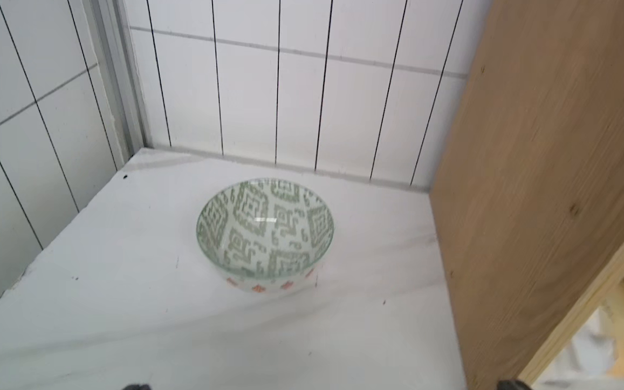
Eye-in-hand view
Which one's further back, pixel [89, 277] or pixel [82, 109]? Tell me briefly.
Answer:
Pixel [82, 109].
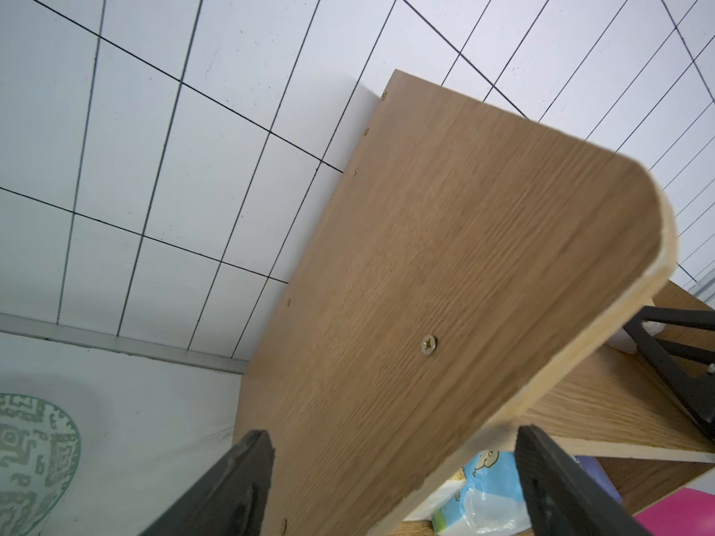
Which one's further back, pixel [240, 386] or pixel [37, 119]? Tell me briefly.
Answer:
Pixel [240, 386].
